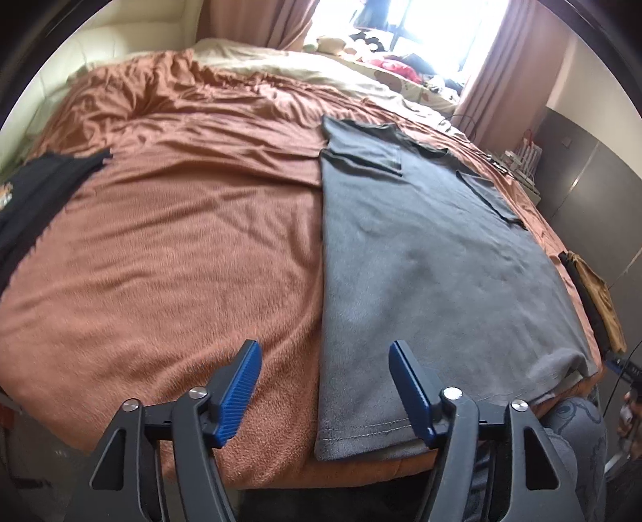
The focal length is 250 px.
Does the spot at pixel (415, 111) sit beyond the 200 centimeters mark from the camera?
no
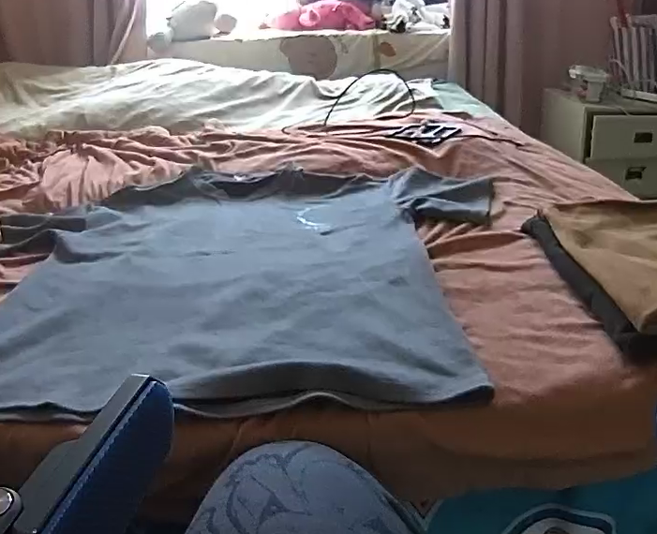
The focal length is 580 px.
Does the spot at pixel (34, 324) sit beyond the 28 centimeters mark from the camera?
yes
